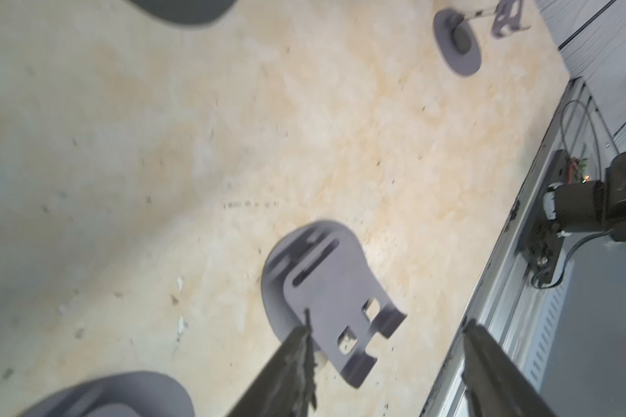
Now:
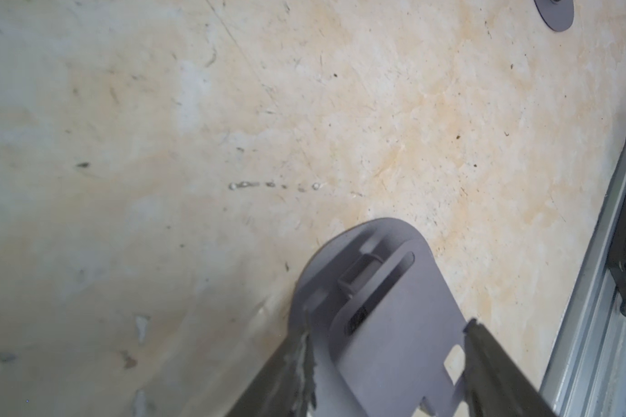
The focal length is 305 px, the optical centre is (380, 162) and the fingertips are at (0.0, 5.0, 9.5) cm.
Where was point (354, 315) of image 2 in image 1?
[298, 275]
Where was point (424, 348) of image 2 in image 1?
[347, 297]
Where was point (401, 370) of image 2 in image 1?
[331, 309]
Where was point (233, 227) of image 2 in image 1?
[227, 228]
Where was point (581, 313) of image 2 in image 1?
[493, 284]
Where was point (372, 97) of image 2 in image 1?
[312, 144]
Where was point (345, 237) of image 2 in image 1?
[297, 232]
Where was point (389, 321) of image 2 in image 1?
[321, 279]
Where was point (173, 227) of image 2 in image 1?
[194, 229]
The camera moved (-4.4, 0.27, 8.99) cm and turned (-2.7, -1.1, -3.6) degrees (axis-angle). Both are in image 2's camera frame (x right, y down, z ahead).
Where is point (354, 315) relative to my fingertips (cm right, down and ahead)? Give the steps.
Match in image 1: (298, 275)
Lens distortion: small
With the camera's turn undone = (298, 275) rotated by (2.7, 1.1, 3.6) degrees = (299, 253)
Disparity in y = 253 - 315 = -62 px
Pixels from centre = 253 - 162 = 91 px
Depth = (focal length × move down - pixels from centre × move ahead) / disparity = (305 × 0.27 - 91 × 8.99) / (-62) = (82.35 - 818.09) / (-62) = -735.74 / (-62) = 11.9 cm
Right of the camera ≈ -1.0 cm
Down from the camera ≈ 5.6 cm
Offset = (right, down, depth) - fingertips = (-1.0, 5.6, 11.9) - (0.0, 5.0, 9.5) = (-1.0, 0.6, 2.4) cm
Between the fingers? no
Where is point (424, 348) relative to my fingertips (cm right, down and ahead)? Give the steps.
Match in image 1: (347, 297)
Lens distortion: small
With the camera's turn undone = (347, 297) rotated by (2.7, 1.1, 3.6) degrees = (346, 278)
Disparity in x = 346 - 424 = -78 px
Pixels from centre = 346 - 380 = -34 px
Depth = (focal length × move right - pixels from centre × move ahead) / disparity = (305 × (-4.4) - (-34) × 8.99) / (-78) = (-1342 - (-305.66)) / (-78) = -1036.34 / (-78) = 13.3 cm
Right of the camera ≈ 1.9 cm
Down from the camera ≈ 7.6 cm
Offset = (right, down, depth) - fingertips = (1.9, 7.6, 13.3) - (0.0, 5.0, 9.5) = (1.9, 2.6, 3.8) cm
Between the fingers? no
